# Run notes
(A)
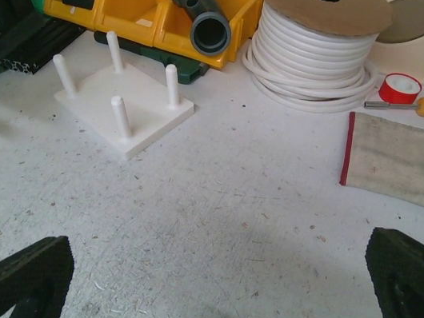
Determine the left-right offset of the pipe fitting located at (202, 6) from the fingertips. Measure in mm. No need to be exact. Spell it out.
Twenty-one millimetres to the left.
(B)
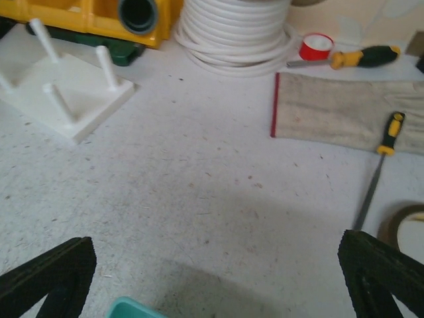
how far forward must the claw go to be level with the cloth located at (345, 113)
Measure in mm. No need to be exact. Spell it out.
Two hundred fifty-five millimetres.
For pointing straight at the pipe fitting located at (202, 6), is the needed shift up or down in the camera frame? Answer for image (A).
Up.
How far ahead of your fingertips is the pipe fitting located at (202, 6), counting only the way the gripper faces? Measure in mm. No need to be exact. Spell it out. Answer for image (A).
Three hundred ninety-four millimetres.
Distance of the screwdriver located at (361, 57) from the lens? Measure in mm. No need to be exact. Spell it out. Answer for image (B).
Three hundred ninety-seven millimetres.
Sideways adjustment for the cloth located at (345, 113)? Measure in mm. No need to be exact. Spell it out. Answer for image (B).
One hundred sixty-nine millimetres to the right.
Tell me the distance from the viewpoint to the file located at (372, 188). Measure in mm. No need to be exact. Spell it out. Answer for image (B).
Two hundred seventy-nine millimetres.
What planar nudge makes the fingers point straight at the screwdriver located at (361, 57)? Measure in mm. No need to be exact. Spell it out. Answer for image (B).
Two hundred twenty-eight millimetres to the right / thirty-four millimetres up.
